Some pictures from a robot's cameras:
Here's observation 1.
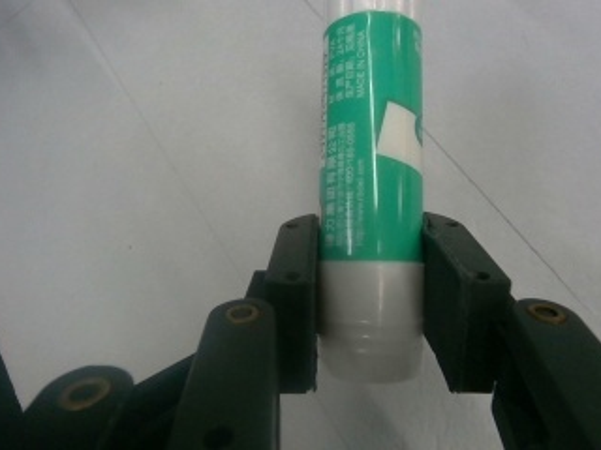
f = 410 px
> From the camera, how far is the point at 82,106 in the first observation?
20.7 centimeters
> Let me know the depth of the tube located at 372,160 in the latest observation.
7.5 centimeters
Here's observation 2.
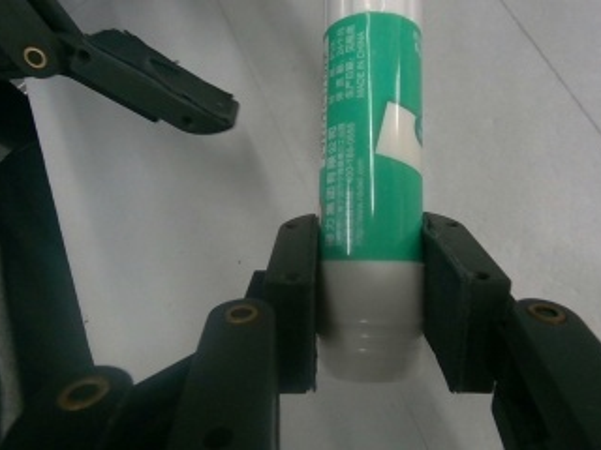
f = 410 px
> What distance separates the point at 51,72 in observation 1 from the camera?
21.6 centimeters
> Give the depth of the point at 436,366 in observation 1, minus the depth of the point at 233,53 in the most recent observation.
-3.6 centimeters
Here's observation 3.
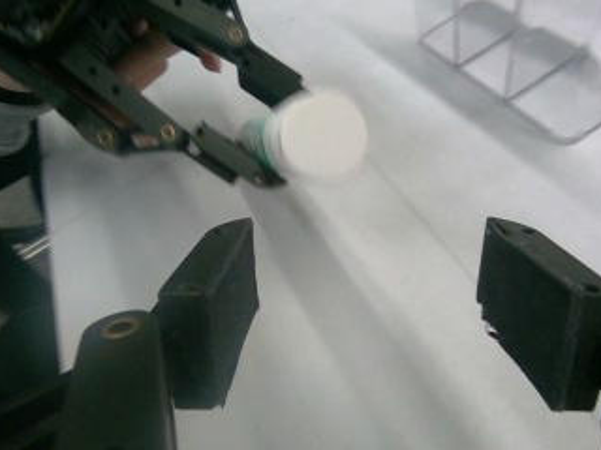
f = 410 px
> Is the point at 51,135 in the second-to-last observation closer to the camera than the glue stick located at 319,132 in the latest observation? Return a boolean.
false
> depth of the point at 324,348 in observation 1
8.0 centimeters
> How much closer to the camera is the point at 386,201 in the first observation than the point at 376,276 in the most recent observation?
11.8 centimeters
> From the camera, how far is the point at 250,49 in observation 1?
18.6 centimeters
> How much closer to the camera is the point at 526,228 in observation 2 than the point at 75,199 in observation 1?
7.3 centimeters
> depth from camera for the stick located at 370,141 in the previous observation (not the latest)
7.4 centimeters
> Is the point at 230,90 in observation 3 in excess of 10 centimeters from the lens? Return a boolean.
true
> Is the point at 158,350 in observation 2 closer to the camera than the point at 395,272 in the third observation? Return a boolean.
true
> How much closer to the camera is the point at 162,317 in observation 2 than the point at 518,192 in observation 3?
2.7 centimeters
